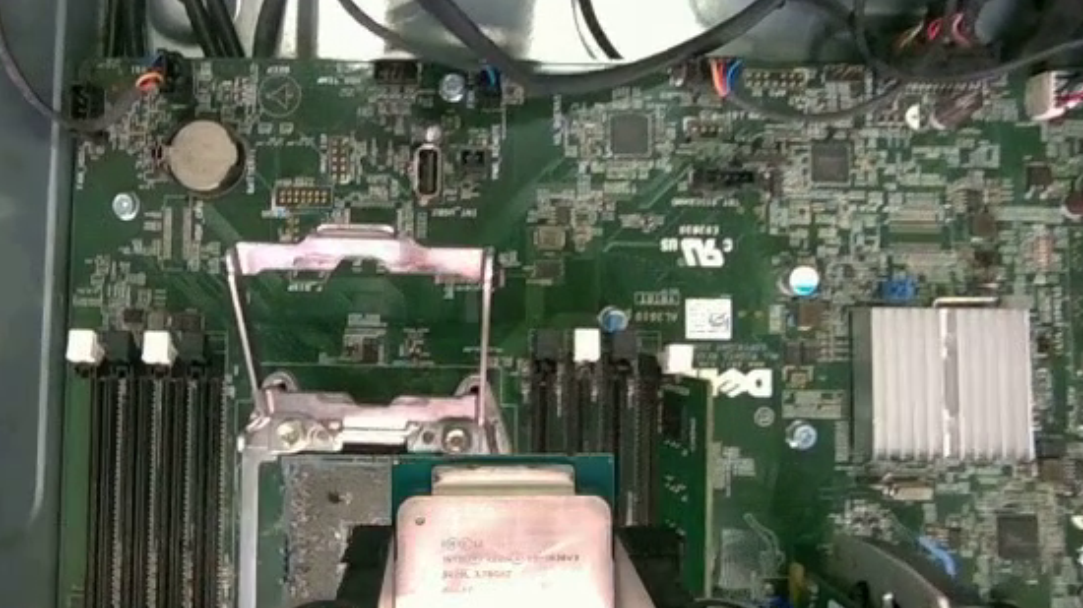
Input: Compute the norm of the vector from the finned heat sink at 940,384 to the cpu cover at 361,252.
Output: Roughly 16.3 cm in a straight line.
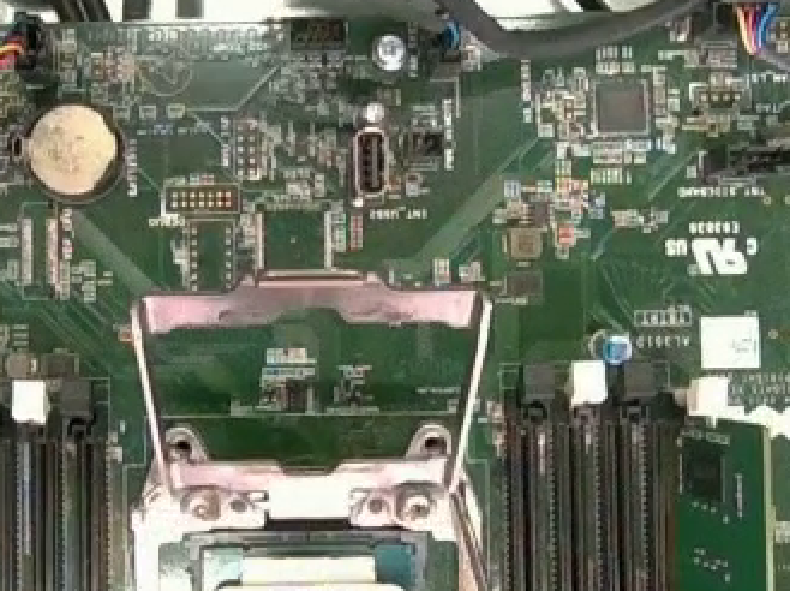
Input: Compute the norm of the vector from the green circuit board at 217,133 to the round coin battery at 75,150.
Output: Roughly 3.2 cm in a straight line.
